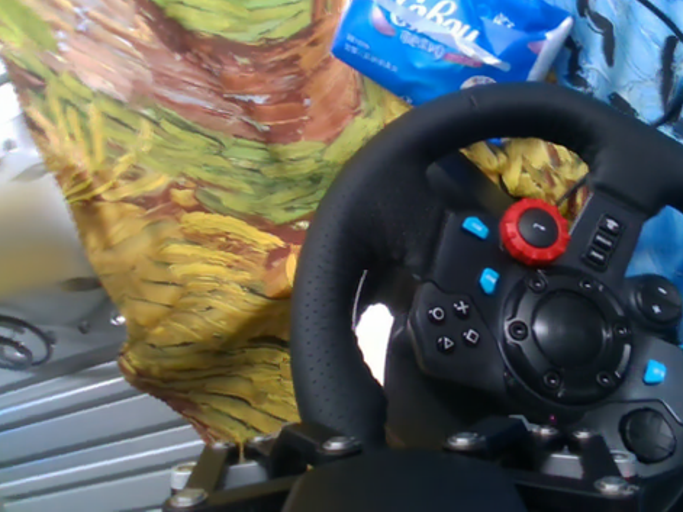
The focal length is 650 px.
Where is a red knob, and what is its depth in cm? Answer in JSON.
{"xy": [532, 224], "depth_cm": 33.9}
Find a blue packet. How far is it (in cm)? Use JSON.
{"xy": [435, 41], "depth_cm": 42.8}
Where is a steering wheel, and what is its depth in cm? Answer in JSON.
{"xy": [569, 351], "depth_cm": 32.8}
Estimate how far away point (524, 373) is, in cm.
32.3
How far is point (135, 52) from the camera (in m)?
0.55
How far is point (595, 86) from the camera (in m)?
0.45
